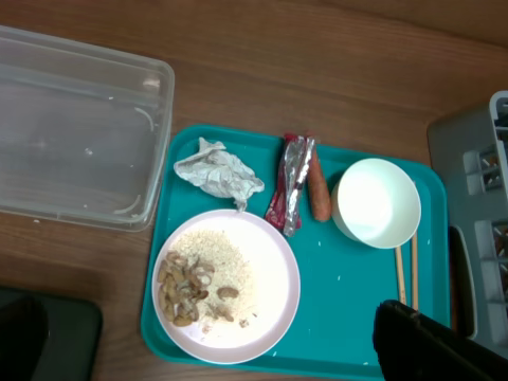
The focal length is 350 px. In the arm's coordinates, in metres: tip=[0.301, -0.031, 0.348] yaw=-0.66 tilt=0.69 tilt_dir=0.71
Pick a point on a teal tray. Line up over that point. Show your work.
Teal tray: pixel (348, 270)
Where the gripper would land: (164, 277)
Gap right in the image ≈ 0.252 m
Gap up in the image ≈ 0.012 m
Image right, in the arm's axes = (cos(yaw), sin(yaw)) = (cos(-0.66), sin(-0.66)) = (0.790, -0.613)
Image up, in the arm's axes = (-sin(yaw), cos(yaw)) = (0.613, 0.790)
Move = gap right × image right + gap up × image up = 0.252 × (0.790, -0.613) + 0.012 × (0.613, 0.790) = (0.206, -0.145) m
New position = tip + move = (0.301, -0.031) + (0.206, -0.145) = (0.507, -0.176) m
Length of the move = √(0.206² + (-0.145)²) = 0.252 m
Lined up before moving (within 0.02 m)? 0.252 ≥ 0.02, so no
